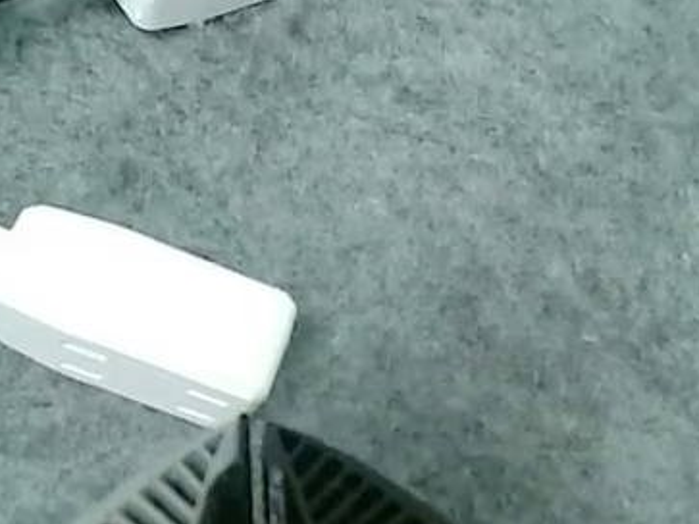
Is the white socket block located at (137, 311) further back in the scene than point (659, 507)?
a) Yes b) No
b

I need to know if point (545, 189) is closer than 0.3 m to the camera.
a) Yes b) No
a

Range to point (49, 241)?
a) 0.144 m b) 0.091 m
a

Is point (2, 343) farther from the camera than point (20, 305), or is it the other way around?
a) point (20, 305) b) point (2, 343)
b

